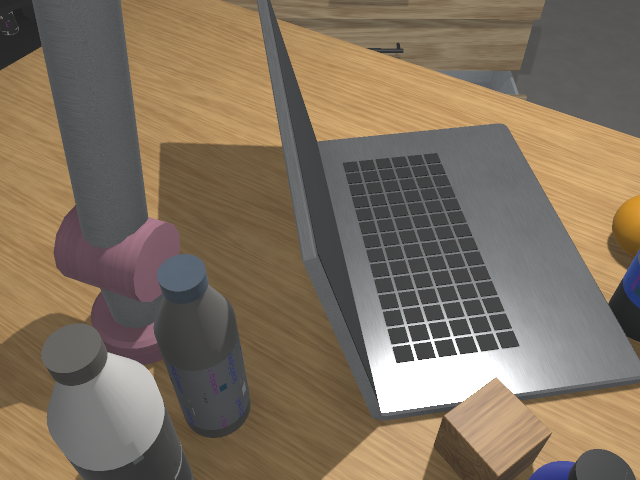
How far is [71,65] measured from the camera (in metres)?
0.372

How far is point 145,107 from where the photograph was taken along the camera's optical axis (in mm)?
798

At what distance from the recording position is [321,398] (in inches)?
20.68

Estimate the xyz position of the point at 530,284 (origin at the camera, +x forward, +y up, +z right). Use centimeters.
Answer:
(59.1, -4.3, 20.1)

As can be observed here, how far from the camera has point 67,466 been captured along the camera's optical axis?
487 mm

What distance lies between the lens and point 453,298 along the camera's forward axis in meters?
0.579

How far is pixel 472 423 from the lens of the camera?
0.451 metres

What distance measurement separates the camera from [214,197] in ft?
2.255

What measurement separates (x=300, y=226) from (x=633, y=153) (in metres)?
0.549

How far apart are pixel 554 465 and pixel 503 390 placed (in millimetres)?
110

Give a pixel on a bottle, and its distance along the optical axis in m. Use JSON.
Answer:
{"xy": [108, 412], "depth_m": 0.338}

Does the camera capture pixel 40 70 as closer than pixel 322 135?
No

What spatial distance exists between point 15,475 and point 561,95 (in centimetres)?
197.2

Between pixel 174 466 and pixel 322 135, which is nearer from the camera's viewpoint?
pixel 174 466

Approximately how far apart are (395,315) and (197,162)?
1.020ft

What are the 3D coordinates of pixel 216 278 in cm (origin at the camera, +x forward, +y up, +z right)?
(61.1, -3.8, -10.2)

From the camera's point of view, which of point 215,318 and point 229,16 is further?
point 229,16

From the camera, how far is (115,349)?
52.8 cm
